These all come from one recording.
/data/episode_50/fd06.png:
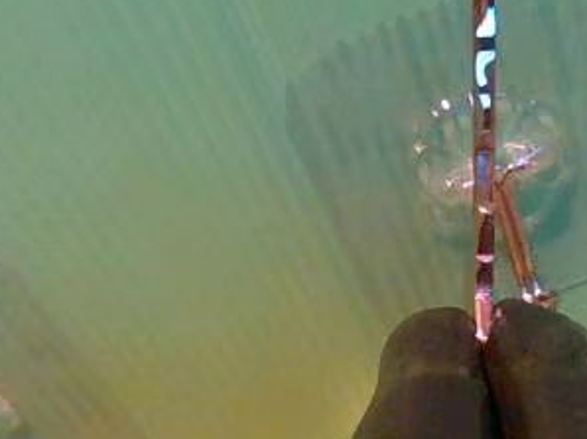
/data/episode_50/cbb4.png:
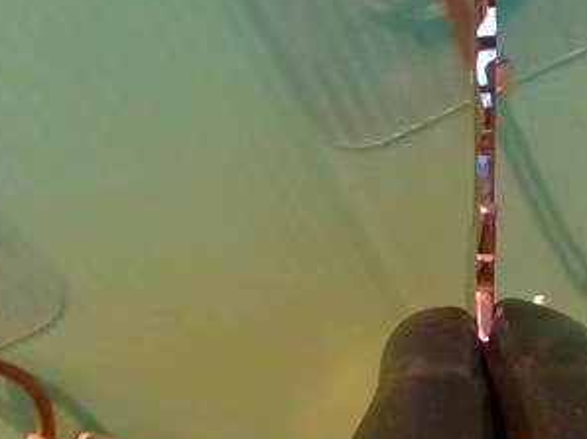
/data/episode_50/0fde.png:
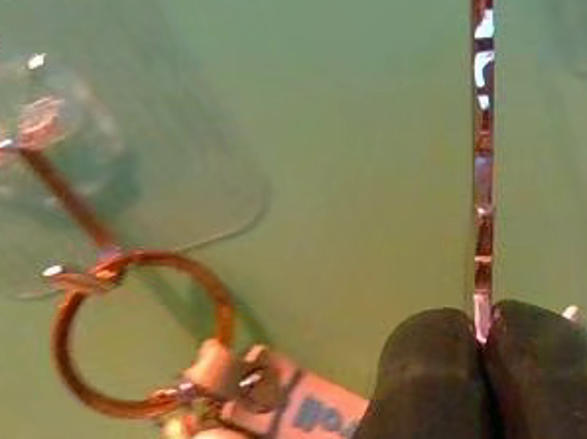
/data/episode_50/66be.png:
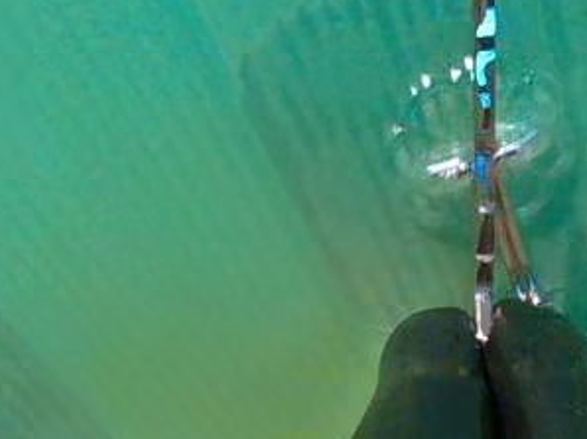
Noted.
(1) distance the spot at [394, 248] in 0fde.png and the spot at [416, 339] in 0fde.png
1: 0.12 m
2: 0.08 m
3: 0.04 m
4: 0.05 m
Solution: 3
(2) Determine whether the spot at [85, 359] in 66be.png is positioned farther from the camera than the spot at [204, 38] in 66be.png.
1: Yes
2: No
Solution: 1
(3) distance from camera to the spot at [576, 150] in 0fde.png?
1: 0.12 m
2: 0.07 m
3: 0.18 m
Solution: 1
